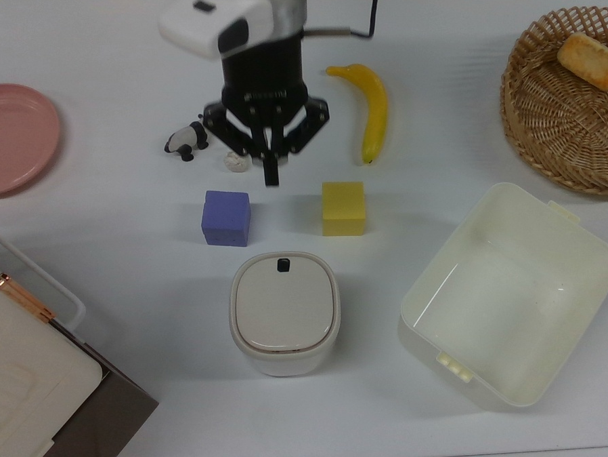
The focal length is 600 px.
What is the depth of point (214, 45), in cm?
46.7
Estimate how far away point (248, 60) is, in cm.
52.3
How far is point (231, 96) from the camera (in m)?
0.573
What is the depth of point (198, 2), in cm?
48.3
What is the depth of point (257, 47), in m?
0.520
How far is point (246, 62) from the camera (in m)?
0.525
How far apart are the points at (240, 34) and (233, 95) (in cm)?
9.9
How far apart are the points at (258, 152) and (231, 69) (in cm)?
10.5
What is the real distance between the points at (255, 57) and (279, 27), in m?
0.036
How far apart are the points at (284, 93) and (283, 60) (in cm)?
5.1
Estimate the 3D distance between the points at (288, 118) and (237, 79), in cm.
7.3
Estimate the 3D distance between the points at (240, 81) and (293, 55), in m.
0.052
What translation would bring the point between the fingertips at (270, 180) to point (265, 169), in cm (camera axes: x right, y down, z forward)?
-0.3, -1.0, -2.4
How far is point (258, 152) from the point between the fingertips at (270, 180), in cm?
4.8
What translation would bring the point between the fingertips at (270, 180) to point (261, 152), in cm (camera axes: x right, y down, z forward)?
-0.6, -2.7, -4.1
